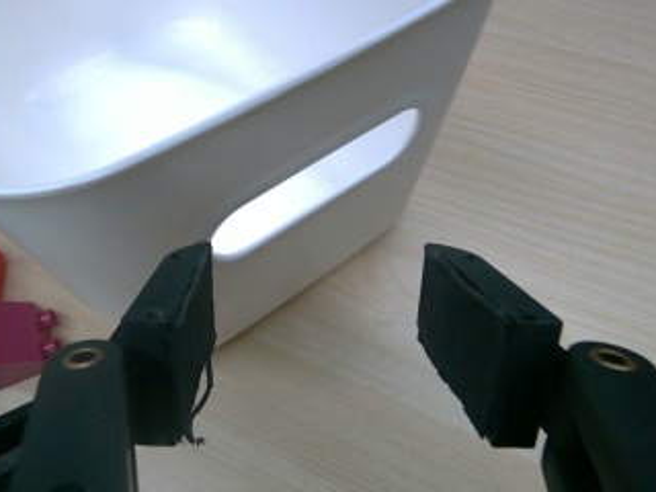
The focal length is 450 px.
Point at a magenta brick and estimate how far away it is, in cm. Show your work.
Pixel: (5, 343)
Endpoints: (6, 302), (6, 386)
Size in pixels = 386 − 302 = 84 px
Real size ≈ 3.9 cm
Distance from the camera = focal length × real size / size in pixels = 450 × 3.9 / 84 = 20.9 cm
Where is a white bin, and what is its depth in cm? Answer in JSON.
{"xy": [142, 128], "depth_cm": 28.6}
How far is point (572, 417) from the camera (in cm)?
6.3
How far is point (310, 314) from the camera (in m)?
0.227
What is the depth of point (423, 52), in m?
0.132
